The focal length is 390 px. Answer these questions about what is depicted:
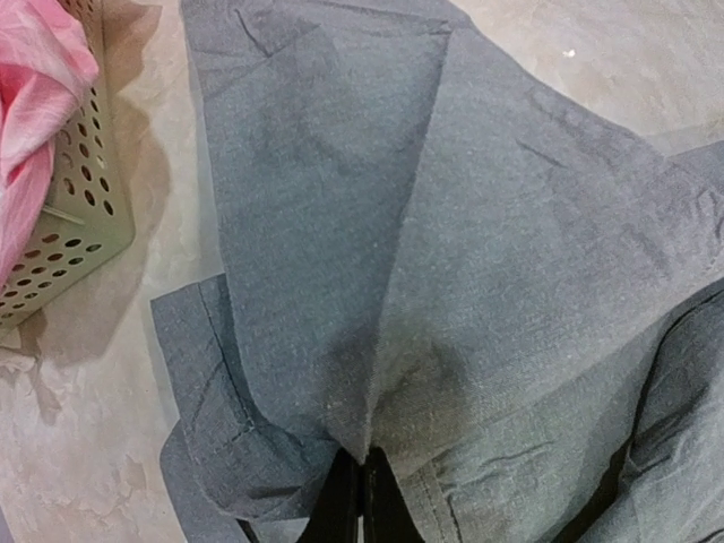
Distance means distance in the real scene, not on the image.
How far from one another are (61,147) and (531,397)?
0.774ft

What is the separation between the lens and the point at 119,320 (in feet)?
0.589

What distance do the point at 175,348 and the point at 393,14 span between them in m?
0.216

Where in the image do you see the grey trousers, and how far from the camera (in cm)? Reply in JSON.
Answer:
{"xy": [453, 226], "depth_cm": 16.1}

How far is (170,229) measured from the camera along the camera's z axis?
0.185 meters

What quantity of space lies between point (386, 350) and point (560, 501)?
10.9 cm

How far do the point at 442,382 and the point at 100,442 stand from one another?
190mm

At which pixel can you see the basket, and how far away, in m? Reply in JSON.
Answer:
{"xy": [79, 216], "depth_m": 0.138}

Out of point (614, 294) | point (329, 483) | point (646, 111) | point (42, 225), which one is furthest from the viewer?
point (646, 111)

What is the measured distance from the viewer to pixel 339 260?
0.535 feet

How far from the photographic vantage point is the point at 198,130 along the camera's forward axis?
0.193m

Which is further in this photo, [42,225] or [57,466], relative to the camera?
[57,466]

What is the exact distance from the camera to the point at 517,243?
0.155 m

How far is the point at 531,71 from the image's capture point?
0.587 ft

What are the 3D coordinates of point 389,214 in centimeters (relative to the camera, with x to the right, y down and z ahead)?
(1.3, -2.2, 16.6)

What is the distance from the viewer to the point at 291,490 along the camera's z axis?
0.459ft

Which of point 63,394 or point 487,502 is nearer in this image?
point 487,502

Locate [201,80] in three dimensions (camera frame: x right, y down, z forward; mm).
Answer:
(-94, -110, 198)

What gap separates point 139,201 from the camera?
7.47 inches
